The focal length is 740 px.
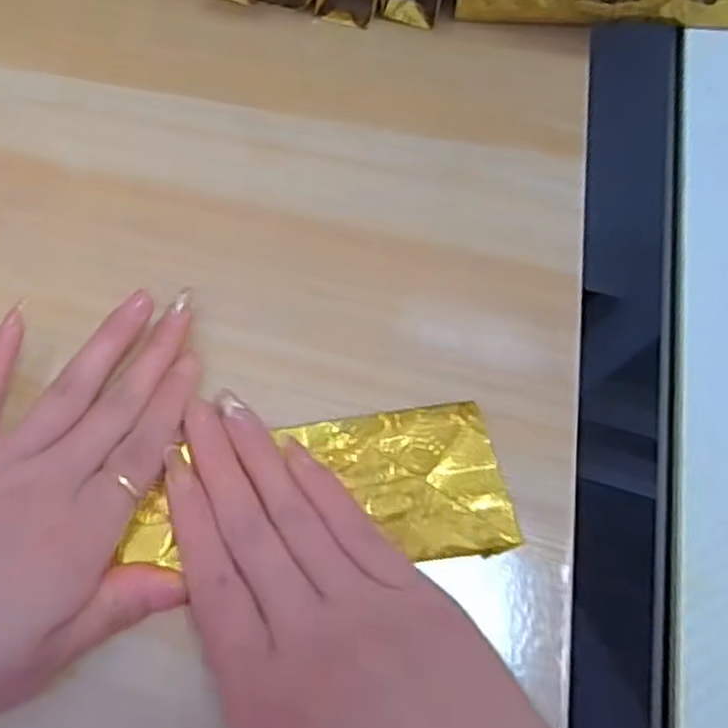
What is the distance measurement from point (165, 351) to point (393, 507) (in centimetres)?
9.5

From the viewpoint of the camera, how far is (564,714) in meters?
0.26

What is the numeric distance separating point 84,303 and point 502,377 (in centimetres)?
16.3

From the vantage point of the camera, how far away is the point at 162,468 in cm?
25.4

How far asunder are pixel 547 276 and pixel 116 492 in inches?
7.32

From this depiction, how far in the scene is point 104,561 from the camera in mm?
232

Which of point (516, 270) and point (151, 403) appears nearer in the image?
point (151, 403)

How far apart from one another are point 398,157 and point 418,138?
0.044ft

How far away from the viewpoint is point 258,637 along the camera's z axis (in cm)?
23.2

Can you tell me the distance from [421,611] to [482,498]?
1.77 inches

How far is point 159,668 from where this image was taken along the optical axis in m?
0.24

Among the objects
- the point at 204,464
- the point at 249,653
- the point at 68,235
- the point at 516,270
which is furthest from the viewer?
the point at 516,270

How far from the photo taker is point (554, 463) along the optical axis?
0.950 ft

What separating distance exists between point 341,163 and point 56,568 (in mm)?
203

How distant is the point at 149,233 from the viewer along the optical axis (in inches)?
11.67

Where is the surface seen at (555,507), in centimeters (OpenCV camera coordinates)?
(6.1, 4.5, 28.3)

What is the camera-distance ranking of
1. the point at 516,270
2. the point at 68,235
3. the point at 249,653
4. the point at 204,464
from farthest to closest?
1. the point at 516,270
2. the point at 68,235
3. the point at 204,464
4. the point at 249,653

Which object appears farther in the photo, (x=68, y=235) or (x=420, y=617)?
(x=68, y=235)

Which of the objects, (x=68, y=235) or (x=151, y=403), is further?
(x=68, y=235)

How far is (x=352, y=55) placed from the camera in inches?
13.47

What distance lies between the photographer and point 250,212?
31.4 cm

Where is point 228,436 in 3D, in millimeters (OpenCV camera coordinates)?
(-48, 24, 261)

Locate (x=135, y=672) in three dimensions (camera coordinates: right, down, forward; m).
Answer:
(-0.074, 0.096, 0.244)
